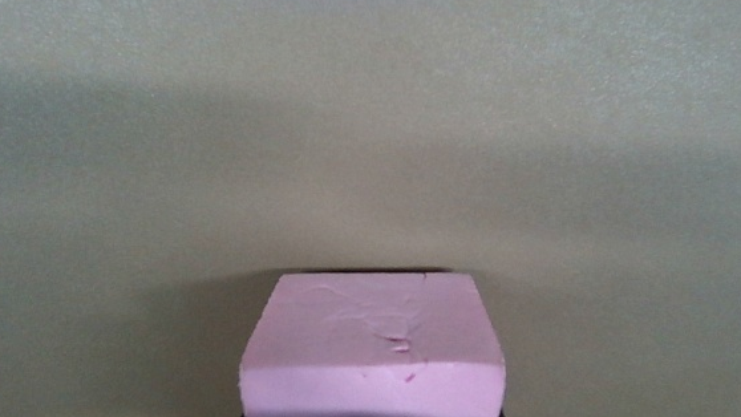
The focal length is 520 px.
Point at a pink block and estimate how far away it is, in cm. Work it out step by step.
Pixel: (372, 372)
Edges: (245, 411), (499, 411)
Size in the image = 499 − 245 = 254 px
True size ≈ 6.2 cm
Distance = focal length × true size / size in the image = 520 × 6.2 / 254 = 12.7 cm
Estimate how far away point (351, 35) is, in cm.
16.0
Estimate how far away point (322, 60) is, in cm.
16.1
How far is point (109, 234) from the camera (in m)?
0.17
